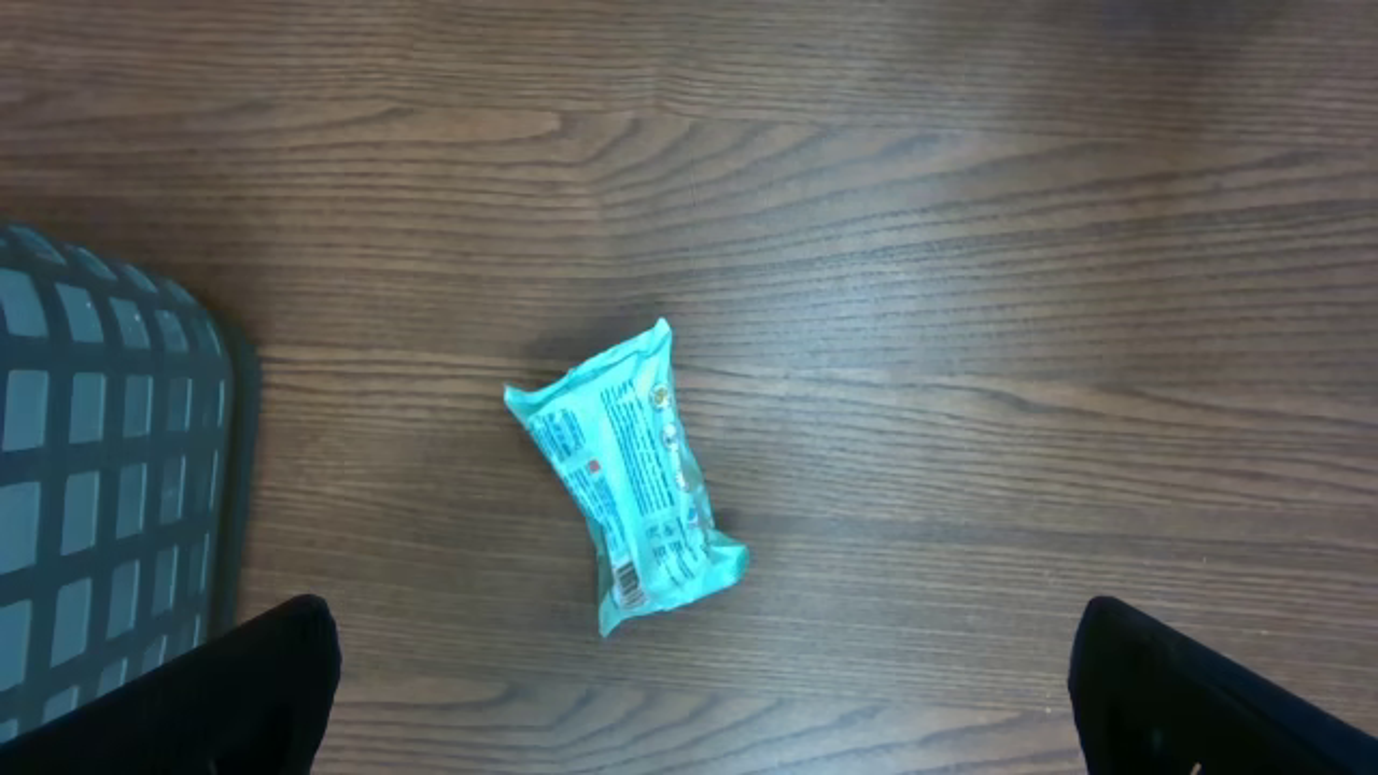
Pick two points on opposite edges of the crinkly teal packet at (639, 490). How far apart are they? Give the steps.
True span ≈ 11.8 cm
Endpoints: (586, 362), (686, 603)
Span in the image = √((686 - 586)² + (603 - 362)²) = 261 px
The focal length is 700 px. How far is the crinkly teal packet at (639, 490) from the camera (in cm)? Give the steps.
Depth = focal length · true span / span in the image = 700 · 11.8 / 261 = 31.6 cm
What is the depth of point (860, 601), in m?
0.343
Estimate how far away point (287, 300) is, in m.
0.347
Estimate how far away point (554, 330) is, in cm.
34.5
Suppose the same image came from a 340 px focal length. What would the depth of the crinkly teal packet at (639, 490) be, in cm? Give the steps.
Depth = focal length · true span / span in the image = 340 · 11.8 / 261 = 15.4 cm
